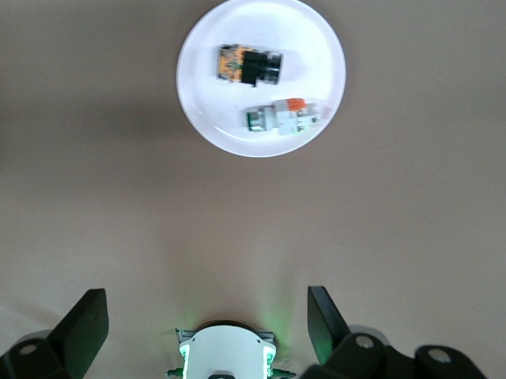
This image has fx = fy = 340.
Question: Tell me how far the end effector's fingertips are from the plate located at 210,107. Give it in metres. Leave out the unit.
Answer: 0.282

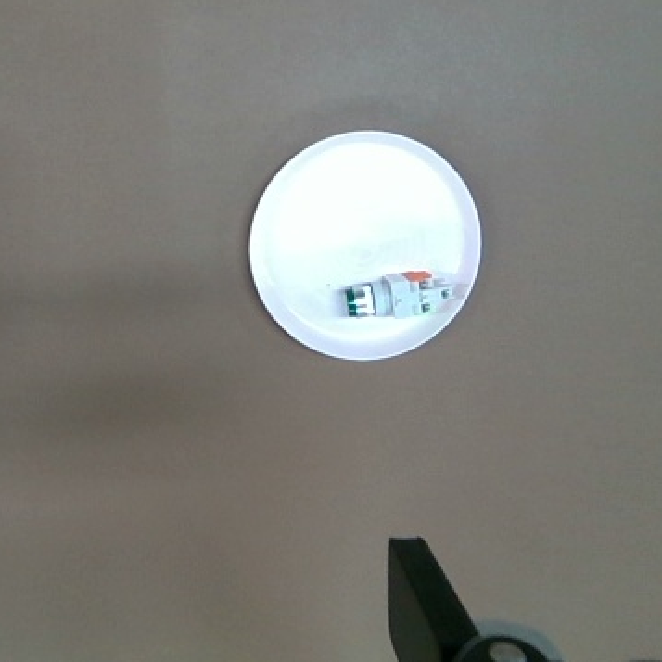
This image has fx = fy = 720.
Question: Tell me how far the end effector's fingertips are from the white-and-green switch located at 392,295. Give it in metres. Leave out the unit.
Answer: 0.428

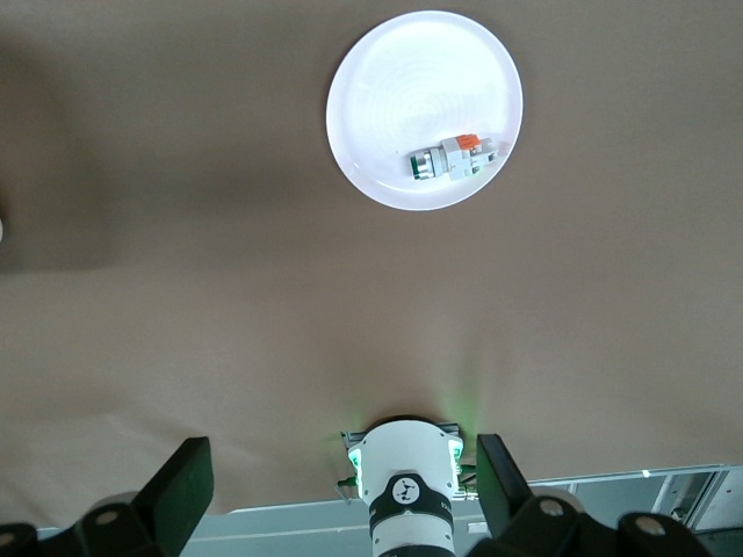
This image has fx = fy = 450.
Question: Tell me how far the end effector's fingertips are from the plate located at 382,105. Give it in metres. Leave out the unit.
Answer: 0.347

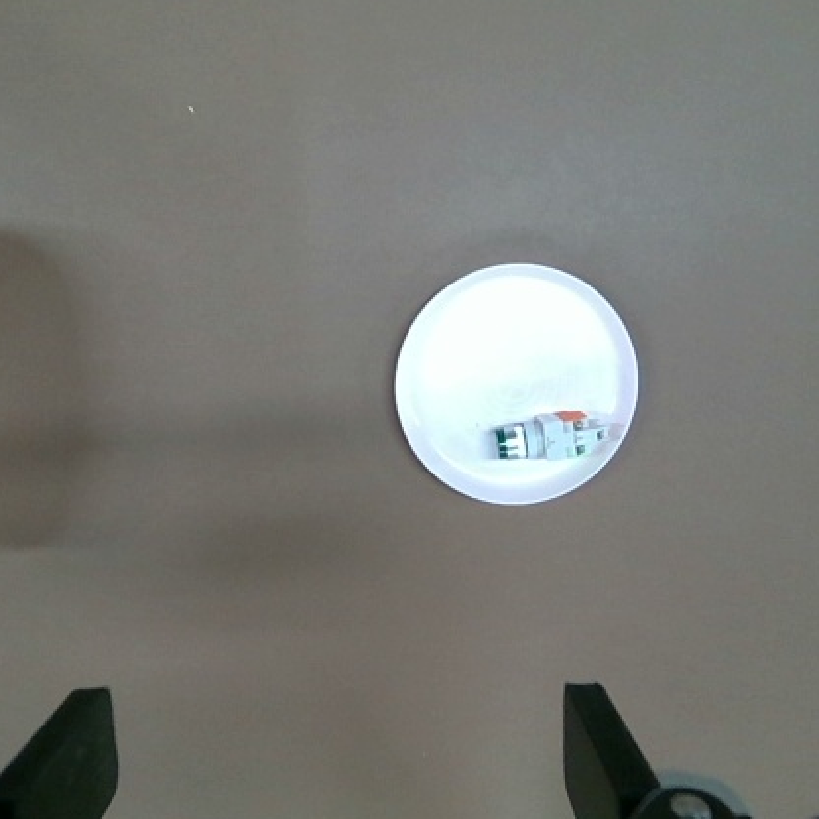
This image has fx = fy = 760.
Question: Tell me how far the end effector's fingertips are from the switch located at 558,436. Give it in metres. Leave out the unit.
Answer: 0.428

